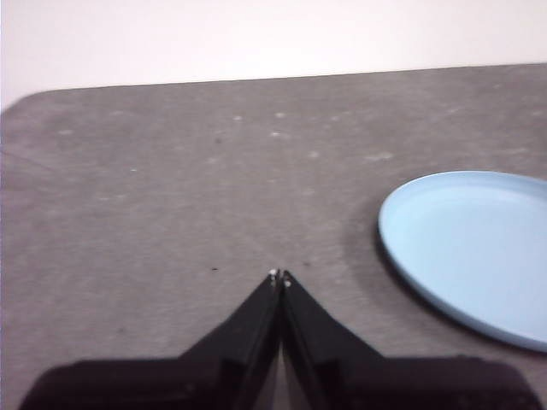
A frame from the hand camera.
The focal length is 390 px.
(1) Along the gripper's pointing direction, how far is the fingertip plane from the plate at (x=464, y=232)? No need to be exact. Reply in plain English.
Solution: Projected onto the approach axis, the distance from the fingertips to the plate comes to 189 millimeters.
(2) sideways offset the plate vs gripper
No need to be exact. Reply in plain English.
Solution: Compared with the fingertips, the plate sits off to the side by 158 millimeters to the right.
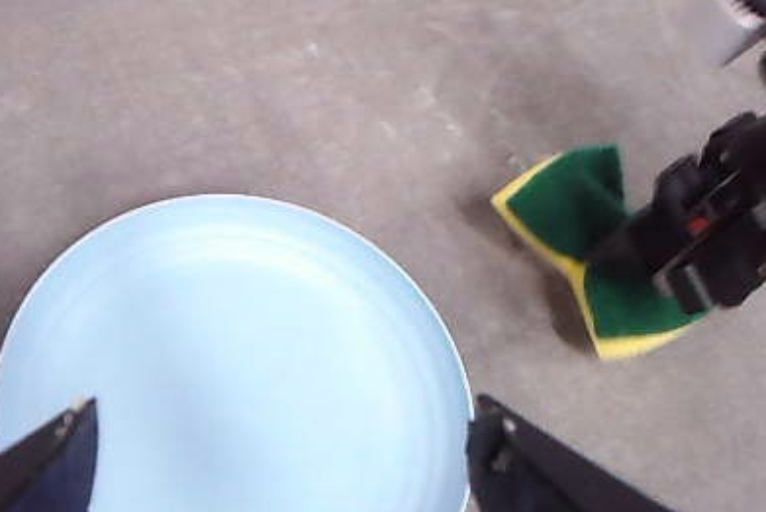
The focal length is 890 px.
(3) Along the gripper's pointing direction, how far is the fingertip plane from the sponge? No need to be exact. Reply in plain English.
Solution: Projected onto the approach axis, the distance from the fingertips to the sponge comes to 315 millimeters.
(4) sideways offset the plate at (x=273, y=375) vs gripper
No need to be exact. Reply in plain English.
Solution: Compared with the fingertips, the plate sits off to the side by 5 millimeters to the left.
